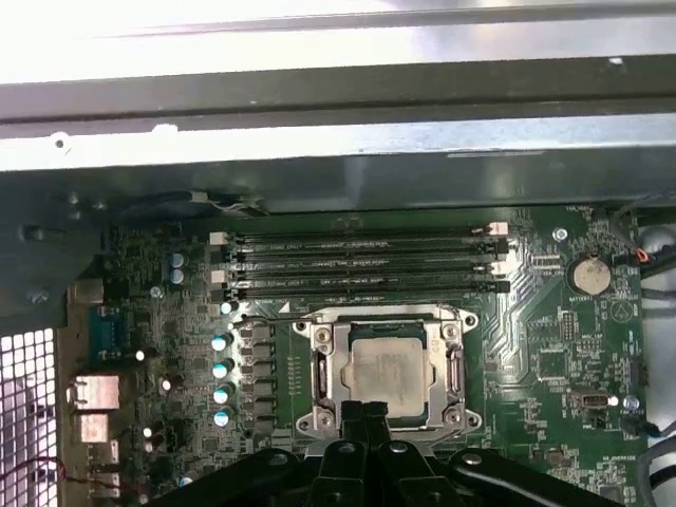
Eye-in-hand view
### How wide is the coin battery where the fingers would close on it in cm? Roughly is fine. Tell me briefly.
Something like 2 centimetres.

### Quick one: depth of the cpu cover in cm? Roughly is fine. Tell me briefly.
Approximately 23 centimetres.

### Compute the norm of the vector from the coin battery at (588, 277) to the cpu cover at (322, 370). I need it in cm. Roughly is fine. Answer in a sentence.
My estimate is 15 centimetres.

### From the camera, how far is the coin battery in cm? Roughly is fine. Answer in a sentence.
I'd estimate 23 centimetres.

